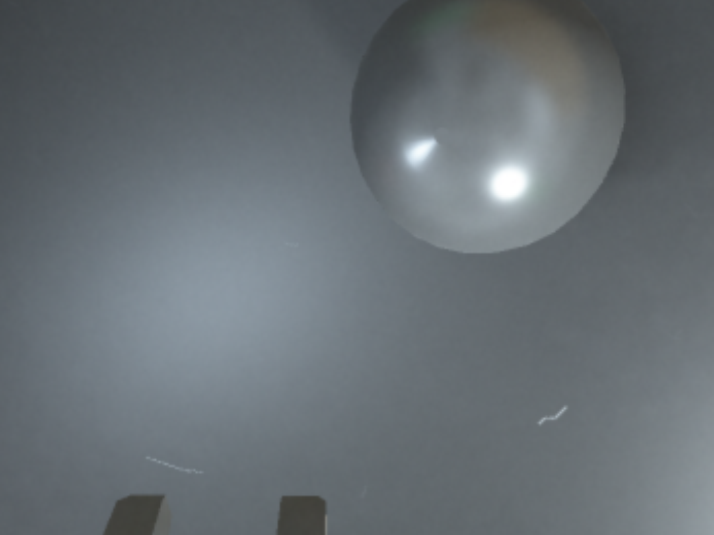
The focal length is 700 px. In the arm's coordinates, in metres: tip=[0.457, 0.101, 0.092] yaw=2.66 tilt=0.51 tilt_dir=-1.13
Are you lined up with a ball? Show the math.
Ball: pixel (486, 112)
Going straight down, the gripper lands at: (483, 246)
Error right in the image ≈ 0.014 m
Error up in the image ≈ 0.048 m
Image right, in the arm's axes = (cos(yaw), sin(yaw)) = (cos(2.66), sin(2.66)) = (-0.886, 0.463)
Image up, in the arm's axes = (-sin(yaw), cos(yaw)) = (-0.463, -0.886)
Move = error right × image right + error up × image up = 0.014 × (-0.886, 0.463) + 0.048 × (-0.463, -0.886) = (-0.035, -0.036) m
Goal = tip + move = (0.457, 0.101) + (-0.035, -0.036) = (0.422, 0.065) m
Length of the move = √((-0.035)² + (-0.036)²) = 0.050 m
Lined up (within 0.02 m)? 0.050 ≥ 0.02, so no
